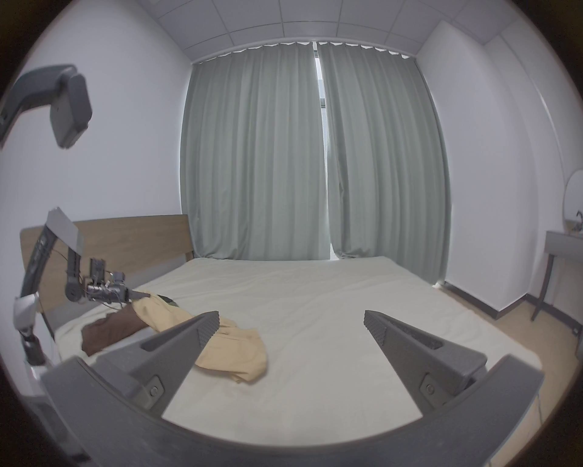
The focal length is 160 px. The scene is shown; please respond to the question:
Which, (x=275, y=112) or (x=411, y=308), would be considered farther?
(x=275, y=112)

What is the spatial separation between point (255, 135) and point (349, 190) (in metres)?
1.007

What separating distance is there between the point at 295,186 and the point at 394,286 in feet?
3.577

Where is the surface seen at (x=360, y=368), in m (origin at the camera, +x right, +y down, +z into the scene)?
(0.195, 0.380, 0.338)

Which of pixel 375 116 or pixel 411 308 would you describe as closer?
pixel 411 308

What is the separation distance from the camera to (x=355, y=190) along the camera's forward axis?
131.0 centimetres

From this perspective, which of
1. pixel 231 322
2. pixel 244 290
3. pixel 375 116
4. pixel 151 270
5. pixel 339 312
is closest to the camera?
pixel 231 322

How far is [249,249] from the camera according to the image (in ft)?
4.942

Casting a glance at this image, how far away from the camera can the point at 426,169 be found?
1194mm

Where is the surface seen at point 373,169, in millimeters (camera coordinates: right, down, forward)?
(743, -586, 1272)

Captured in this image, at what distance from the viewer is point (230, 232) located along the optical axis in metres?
1.507

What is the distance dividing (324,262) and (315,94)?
5.385 ft

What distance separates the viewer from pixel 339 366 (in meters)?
0.358

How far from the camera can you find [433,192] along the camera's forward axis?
1.213 m

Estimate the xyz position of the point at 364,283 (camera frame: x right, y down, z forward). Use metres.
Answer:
(0.446, 0.302, 0.887)

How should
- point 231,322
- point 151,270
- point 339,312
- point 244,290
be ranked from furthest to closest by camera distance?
point 151,270
point 244,290
point 339,312
point 231,322

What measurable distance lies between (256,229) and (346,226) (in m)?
0.844

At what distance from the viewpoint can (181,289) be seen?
2.728 feet

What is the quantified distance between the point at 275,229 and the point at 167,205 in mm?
1114

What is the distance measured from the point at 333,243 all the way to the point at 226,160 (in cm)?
131.9

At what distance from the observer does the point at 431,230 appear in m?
1.264

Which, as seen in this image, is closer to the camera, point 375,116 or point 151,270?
point 151,270

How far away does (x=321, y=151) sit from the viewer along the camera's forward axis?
51.93 inches
